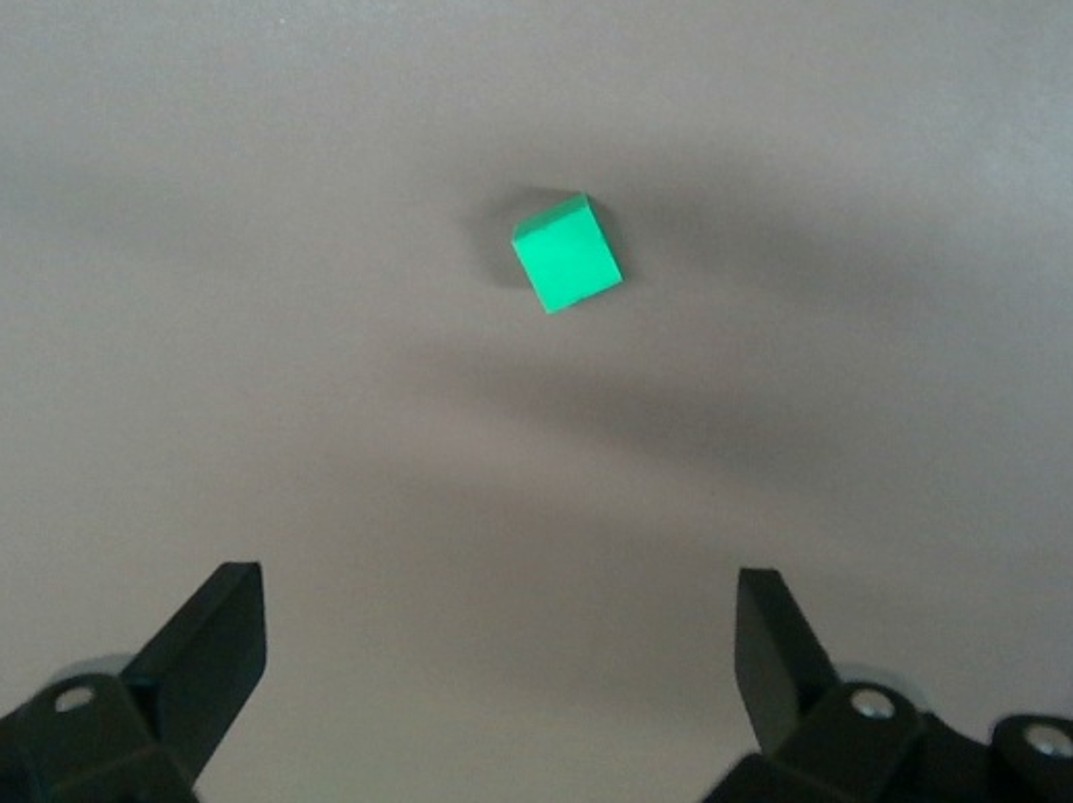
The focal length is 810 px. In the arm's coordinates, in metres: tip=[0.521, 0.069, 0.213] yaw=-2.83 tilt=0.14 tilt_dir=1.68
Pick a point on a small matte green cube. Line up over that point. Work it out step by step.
Small matte green cube: pixel (561, 243)
Where the gripper would land: (541, 354)
Error right in the image ≈ 0.010 m
Error up in the image ≈ 0.054 m
Image right, in the arm's axes = (cos(yaw), sin(yaw)) = (cos(-2.83), sin(-2.83)) = (-0.952, -0.307)
Image up, in the arm's axes = (-sin(yaw), cos(yaw)) = (0.307, -0.952)
Move = error right × image right + error up × image up = 0.010 × (-0.952, -0.307) + 0.054 × (0.307, -0.952) = (0.007, -0.054) m
Target = tip + move = (0.521, 0.069) + (0.007, -0.054) = (0.528, 0.015) m
Length of the move = √(0.007² + (-0.054)²) = 0.054 m
Lined up before the move (within 0.02 m)? 0.054 ≥ 0.02, so no
